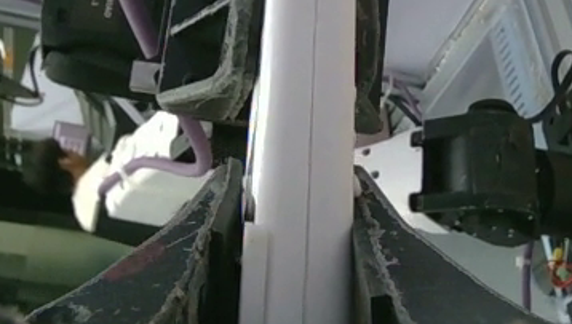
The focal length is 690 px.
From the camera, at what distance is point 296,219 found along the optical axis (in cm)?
10.6

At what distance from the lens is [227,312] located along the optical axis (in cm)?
10.7

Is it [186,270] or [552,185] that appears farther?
[552,185]

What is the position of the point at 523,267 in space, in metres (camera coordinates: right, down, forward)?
(0.203, 0.089, 0.596)

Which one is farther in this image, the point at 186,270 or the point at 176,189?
the point at 176,189

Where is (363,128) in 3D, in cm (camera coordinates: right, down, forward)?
(2.1, -0.9, 18.8)

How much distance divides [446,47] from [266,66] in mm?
734

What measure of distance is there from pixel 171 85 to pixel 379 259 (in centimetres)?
11.5

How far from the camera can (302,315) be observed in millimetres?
100

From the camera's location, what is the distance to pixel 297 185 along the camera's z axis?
0.11 m

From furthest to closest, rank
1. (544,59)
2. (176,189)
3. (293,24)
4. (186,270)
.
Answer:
(544,59) → (176,189) → (293,24) → (186,270)

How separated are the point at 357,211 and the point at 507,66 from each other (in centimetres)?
60.6

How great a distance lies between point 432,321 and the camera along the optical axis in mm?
73

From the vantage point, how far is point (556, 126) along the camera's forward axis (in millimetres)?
564

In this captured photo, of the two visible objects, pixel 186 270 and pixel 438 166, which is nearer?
pixel 186 270

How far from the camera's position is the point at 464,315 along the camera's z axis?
0.246ft

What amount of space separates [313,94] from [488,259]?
1.912 feet

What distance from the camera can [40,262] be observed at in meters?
4.59

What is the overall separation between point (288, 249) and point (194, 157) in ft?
0.93

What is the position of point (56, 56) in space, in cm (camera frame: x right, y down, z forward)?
(-9.5, -4.4, 28.9)

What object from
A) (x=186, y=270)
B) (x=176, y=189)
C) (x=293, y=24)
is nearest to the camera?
(x=186, y=270)

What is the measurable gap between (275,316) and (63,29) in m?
0.22

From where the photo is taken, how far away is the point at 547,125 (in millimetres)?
582
